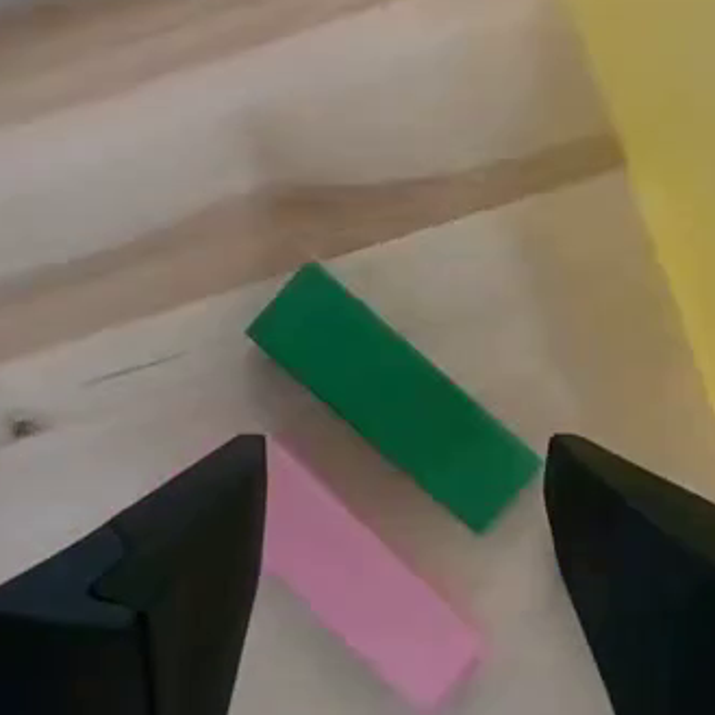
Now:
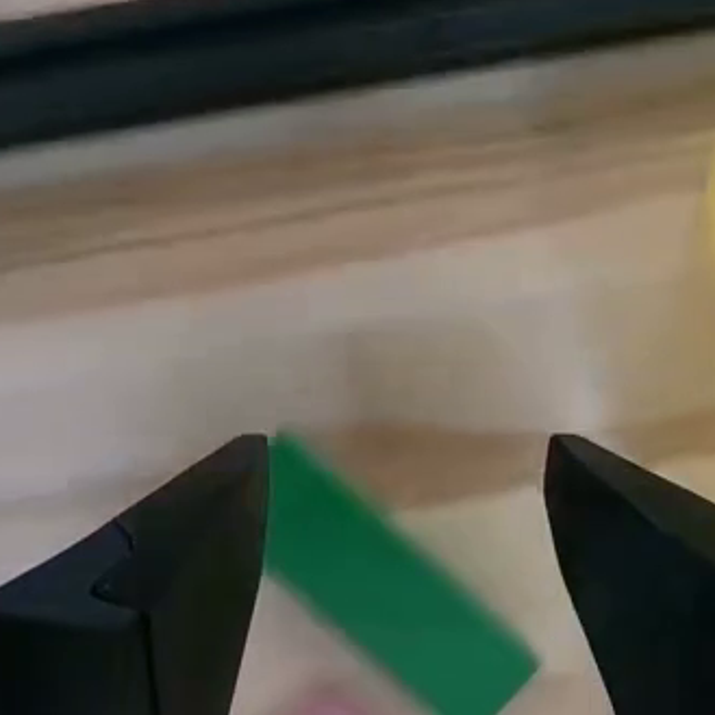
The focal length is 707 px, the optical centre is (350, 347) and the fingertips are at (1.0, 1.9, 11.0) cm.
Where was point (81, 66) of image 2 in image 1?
out of view
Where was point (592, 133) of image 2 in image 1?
out of view
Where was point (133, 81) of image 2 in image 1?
out of view
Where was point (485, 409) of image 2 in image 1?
[384, 161]
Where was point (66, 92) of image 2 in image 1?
out of view
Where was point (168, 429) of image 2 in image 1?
[109, 214]
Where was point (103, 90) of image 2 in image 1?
out of view
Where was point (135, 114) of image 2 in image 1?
out of view
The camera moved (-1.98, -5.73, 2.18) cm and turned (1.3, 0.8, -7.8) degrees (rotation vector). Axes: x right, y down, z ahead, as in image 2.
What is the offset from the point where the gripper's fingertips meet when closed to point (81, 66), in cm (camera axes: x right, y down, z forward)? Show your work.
In image 1: out of view, so can't triangulate
Depth ≈ 15.5 cm
Right of the camera = (x - centre x) * depth / focal length = (81 - 350) * 15.5 / 707 = -5.9 cm
Down from the camera = (y - centre y) * depth / focal length = (66 - 347) * 15.5 / 707 = -6.2 cm
From the fingertips = (right, down, depth) - fingertips = (-5.9, -6.2, 15.5) - (1.0, 1.9, 11.0) = (-6.9, -8.1, 4.5) cm
Would closing now pinch that exact spot? no
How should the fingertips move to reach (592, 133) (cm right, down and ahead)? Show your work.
In image 1: out of view, so can't triangulate
Depth ≈ 16.3 cm
Right of the camera = (x - centre x) * depth / focal length = (592 - 350) * 16.3 / 707 = 5.6 cm
Down from the camera = (y - centre y) * depth / focal length = (133 - 347) * 16.3 / 707 = -4.9 cm
From the fingertips = (right, down, depth) - fingertips = (5.6, -4.9, 16.3) - (1.0, 1.9, 11.0) = (4.6, -6.8, 5.3) cm
Would closing now pinch that exact spot? no
